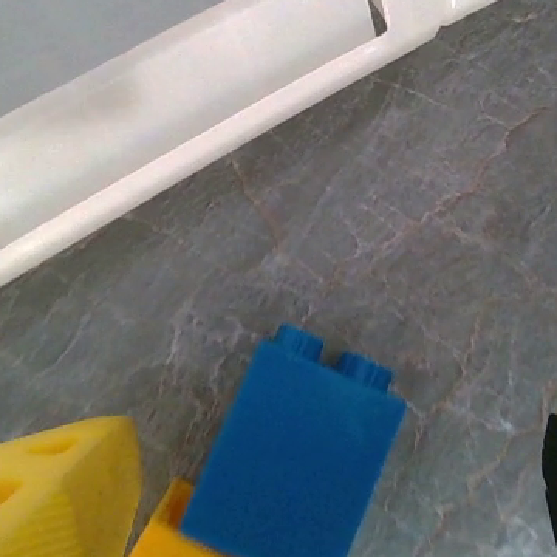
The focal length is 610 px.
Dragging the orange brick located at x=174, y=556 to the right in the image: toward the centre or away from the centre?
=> Toward the centre.
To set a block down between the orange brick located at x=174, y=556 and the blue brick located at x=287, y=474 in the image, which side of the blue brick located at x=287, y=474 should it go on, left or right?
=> Left.
